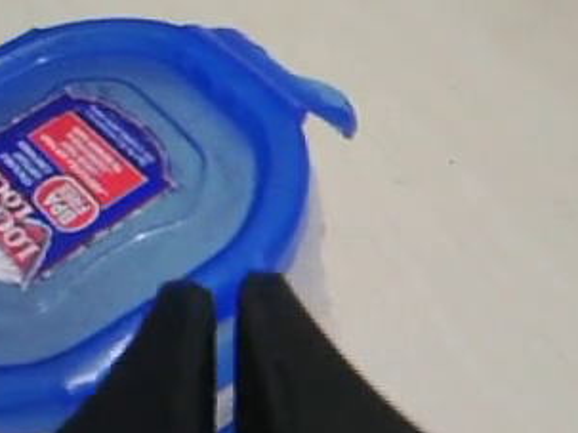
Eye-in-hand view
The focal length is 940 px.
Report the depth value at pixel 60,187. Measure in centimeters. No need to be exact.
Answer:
15 cm
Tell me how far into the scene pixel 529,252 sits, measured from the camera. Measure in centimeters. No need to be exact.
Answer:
36 cm
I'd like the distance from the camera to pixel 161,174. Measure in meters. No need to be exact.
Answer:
0.15 m
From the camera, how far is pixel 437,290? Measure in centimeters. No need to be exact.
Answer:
35 cm
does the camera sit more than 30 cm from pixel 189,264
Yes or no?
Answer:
no
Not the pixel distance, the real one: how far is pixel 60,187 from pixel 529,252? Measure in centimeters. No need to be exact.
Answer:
24 cm
